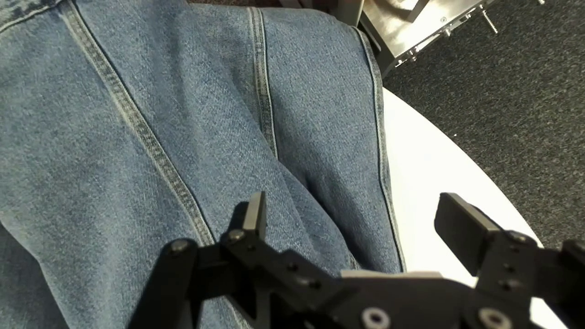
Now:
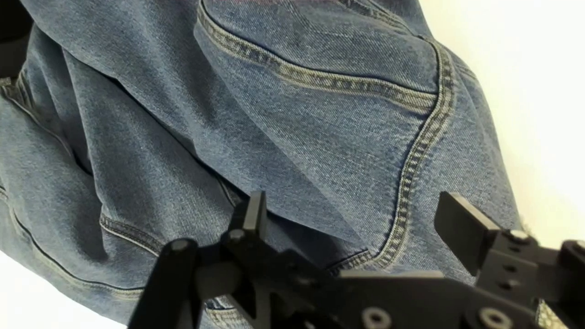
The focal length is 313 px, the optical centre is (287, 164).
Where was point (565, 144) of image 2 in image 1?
hidden
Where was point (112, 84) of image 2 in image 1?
out of view
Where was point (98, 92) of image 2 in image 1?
out of view
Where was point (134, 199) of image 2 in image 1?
out of view
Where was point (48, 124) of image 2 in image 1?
out of view
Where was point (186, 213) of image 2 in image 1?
out of view
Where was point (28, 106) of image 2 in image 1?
out of view
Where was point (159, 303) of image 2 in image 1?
on the gripper
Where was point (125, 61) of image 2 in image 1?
out of view
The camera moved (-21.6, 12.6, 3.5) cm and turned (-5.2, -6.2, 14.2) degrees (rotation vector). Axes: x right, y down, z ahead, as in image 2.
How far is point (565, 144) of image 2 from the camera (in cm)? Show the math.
In image 1: hidden, so can't triangulate
Depth by eye ≈ 31.3 cm
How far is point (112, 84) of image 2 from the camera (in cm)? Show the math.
In image 1: out of view, so can't triangulate
Depth by eye ≈ 29.4 cm
